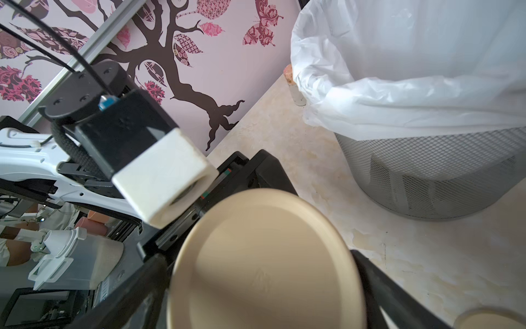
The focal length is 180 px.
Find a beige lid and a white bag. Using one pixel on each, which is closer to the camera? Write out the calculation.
Beige lid: pixel (282, 266), depth ≈ 8.1 cm
White bag: pixel (409, 67), depth ≈ 27.8 cm
Comparison: 8.1 < 27.8
Closer to the camera: beige lid
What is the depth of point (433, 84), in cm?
10.5
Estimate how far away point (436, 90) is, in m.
0.10
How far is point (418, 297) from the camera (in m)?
0.26
